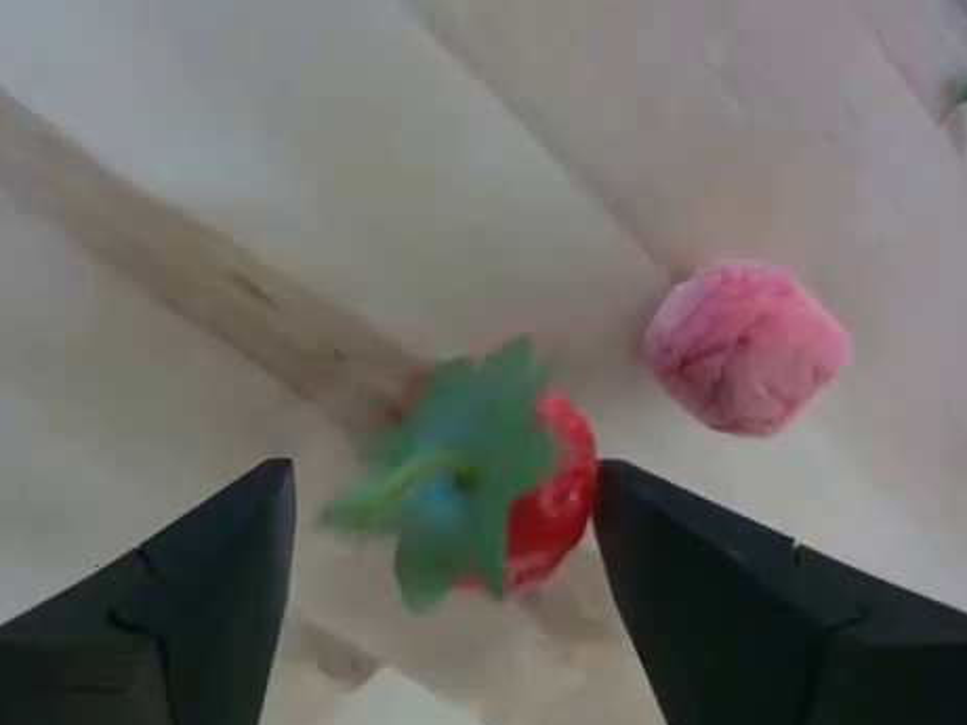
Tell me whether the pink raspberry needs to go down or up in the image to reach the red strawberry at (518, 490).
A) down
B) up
A)
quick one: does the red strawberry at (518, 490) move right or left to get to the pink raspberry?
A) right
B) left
A)
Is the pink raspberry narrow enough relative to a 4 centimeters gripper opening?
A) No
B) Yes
B)
